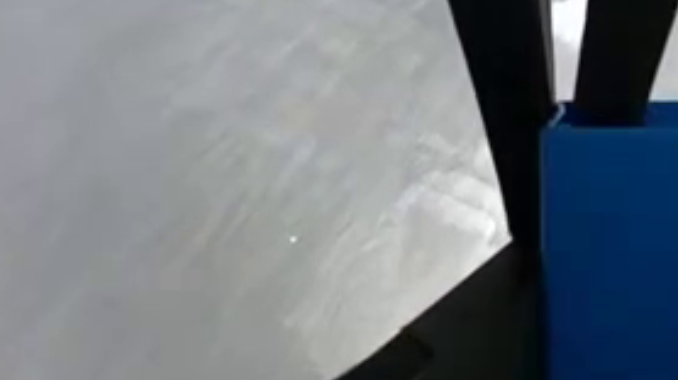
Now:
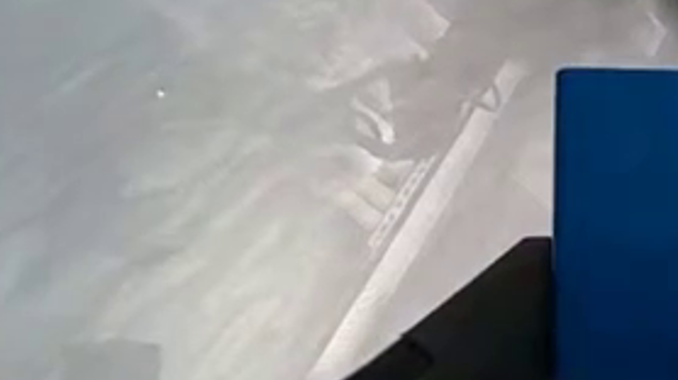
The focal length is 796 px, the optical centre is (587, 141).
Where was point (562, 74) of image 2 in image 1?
moved
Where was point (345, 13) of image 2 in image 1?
out of view
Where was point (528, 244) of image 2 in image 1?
on the gripper
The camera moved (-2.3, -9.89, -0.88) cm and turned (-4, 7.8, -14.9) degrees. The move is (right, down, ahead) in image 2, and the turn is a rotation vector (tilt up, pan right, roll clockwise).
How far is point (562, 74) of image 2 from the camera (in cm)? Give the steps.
Same point in image 1: it moved, so can't triangulate
Depth ≈ 9.8 cm
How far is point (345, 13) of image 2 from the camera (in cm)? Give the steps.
Same point in image 1: out of view, so can't triangulate
Depth ≈ 31.6 cm
